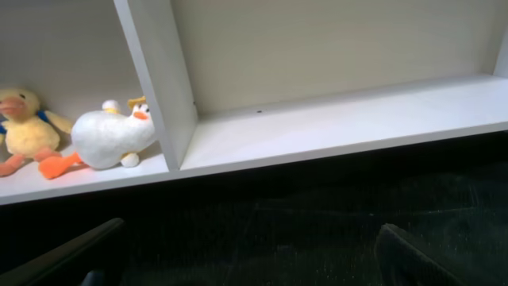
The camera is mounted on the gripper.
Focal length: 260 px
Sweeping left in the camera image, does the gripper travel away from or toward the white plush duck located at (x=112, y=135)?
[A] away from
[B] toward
B
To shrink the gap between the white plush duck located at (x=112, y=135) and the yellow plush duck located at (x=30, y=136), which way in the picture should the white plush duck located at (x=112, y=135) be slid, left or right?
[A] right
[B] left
B
